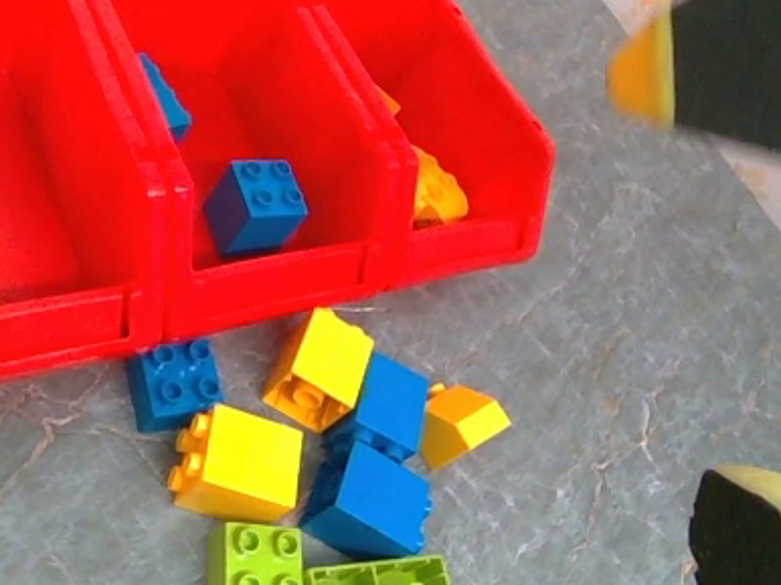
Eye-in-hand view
my fingertips and the studs-up green brick at (x=253, y=559), less than 10 centimetres apart? Return a boolean.
Answer:
false
Robot self-check: advance 10 centimetres in gripper direction; still short of the blue brick at (x=253, y=209)? Return a boolean.
Answer:
true
What's the sideways correction so the jaws line up with the blue brick at (x=253, y=209)? Use centimeters. Leave out the unit. Count right as positive.
Answer:
-2.0
